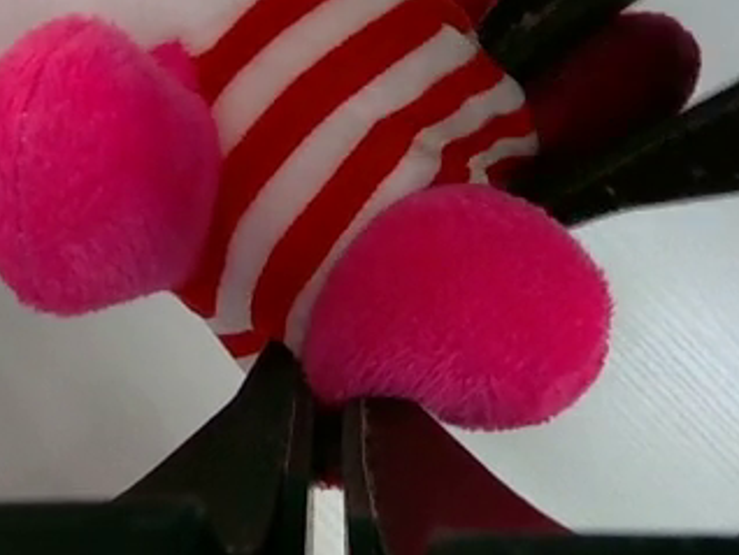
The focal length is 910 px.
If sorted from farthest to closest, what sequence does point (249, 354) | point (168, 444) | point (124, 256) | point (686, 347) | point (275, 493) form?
point (686, 347) > point (168, 444) > point (249, 354) > point (124, 256) > point (275, 493)

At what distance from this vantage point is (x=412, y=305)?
105mm

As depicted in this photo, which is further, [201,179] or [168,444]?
[168,444]

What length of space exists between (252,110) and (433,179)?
0.084 feet

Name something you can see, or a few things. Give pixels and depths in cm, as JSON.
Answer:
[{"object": "toy", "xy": [335, 138], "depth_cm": 11.6}]

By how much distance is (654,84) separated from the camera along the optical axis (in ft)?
0.510

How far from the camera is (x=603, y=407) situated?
435 millimetres

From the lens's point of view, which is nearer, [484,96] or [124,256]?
[124,256]

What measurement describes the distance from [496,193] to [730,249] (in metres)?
0.382

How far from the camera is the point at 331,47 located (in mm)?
118

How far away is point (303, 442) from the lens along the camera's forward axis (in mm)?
98

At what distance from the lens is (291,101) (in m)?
0.116

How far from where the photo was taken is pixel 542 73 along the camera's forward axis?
0.153m

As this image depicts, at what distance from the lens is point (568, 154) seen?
0.493 ft

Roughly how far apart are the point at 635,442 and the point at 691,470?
2.9cm

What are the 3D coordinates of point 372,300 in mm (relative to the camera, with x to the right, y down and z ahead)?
(0, 3, 107)

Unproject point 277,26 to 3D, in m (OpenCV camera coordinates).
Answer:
(-0.012, -0.033, 0.117)
